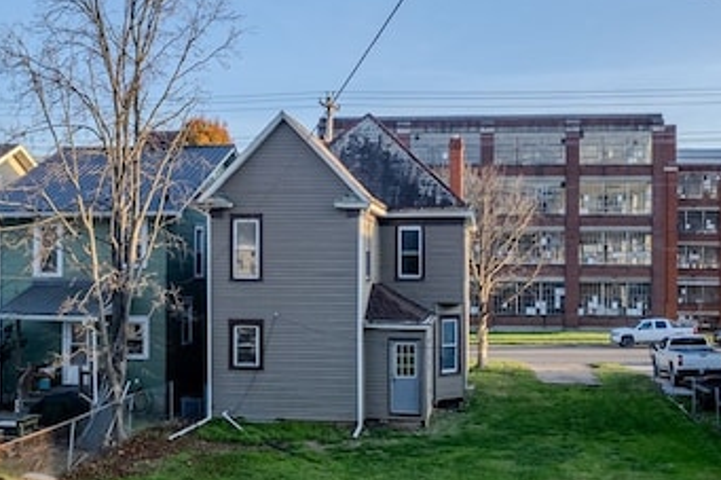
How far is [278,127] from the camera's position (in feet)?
69.9

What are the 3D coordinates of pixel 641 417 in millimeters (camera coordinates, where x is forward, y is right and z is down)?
(21957, 8442, 5331)

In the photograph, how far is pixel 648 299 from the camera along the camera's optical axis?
54554 millimetres

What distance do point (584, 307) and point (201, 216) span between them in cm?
3773

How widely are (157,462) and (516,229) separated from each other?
29.1m

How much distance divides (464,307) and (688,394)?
888 cm

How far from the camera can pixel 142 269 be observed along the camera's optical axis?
68.9 ft

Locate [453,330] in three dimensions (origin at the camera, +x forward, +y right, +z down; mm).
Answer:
(23555, 2969, 2899)

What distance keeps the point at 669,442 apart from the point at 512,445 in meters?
4.08

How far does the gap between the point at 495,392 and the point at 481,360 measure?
7.44 meters

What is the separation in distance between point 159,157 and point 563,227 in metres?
39.2

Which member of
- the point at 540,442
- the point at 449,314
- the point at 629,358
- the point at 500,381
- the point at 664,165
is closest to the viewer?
the point at 540,442

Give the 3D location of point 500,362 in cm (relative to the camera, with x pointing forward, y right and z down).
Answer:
(3504, 664, 583)

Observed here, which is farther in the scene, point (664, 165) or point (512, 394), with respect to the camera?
point (664, 165)

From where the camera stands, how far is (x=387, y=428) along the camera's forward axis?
20505 millimetres

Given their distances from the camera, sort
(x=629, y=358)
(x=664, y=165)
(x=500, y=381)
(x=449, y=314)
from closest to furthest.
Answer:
(x=449, y=314) → (x=500, y=381) → (x=629, y=358) → (x=664, y=165)

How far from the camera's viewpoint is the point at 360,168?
2559 centimetres

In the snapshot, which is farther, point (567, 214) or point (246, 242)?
point (567, 214)

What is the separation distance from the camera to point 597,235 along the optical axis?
5555 centimetres

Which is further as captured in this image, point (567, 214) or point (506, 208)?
point (567, 214)

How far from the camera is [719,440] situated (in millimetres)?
18991

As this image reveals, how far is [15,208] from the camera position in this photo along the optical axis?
23615mm

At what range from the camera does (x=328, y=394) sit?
68.3 ft
